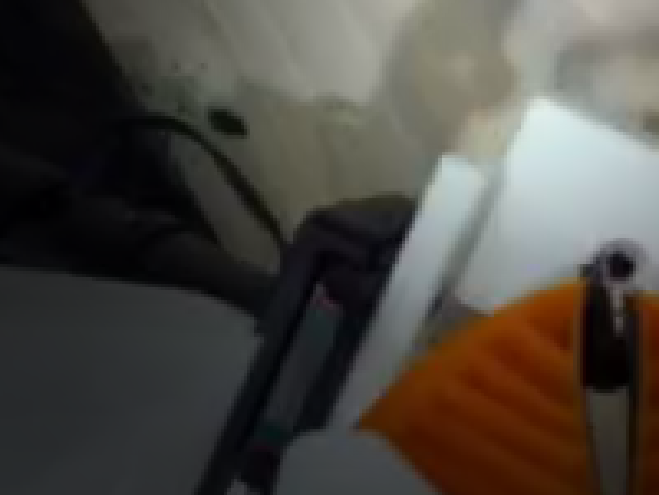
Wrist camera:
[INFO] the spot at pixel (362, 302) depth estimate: 211 millimetres
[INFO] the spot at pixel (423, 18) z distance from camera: 399 millimetres
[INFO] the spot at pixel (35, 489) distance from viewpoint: 201 millimetres
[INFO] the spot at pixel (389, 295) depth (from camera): 207 millimetres
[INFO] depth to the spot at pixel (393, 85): 406 millimetres
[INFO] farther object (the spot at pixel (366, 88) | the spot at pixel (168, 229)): the spot at pixel (366, 88)
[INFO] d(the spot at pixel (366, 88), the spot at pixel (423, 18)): 30 millimetres
